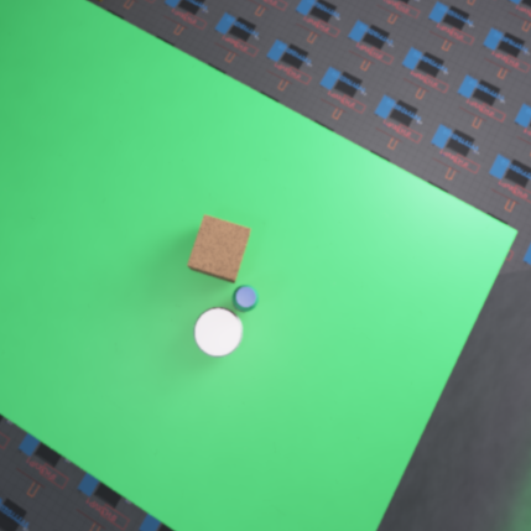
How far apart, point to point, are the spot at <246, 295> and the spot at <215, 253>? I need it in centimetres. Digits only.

10.4

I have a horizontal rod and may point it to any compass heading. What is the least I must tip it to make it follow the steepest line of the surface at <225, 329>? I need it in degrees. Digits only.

0

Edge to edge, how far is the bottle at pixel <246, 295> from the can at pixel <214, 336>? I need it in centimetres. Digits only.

0.7

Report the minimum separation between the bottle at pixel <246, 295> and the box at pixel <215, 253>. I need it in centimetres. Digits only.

1.2

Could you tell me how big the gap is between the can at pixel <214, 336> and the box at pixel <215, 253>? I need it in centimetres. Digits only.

4.6

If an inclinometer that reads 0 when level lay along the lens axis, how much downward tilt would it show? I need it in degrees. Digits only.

82

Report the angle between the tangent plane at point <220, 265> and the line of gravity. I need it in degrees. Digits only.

90

